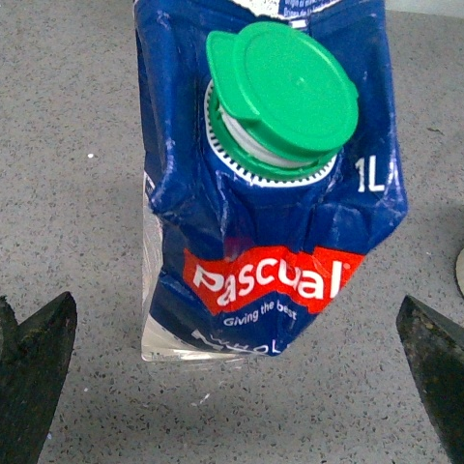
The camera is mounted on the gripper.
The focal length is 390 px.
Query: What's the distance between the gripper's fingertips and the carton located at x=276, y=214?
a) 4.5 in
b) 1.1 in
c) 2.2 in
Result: b)
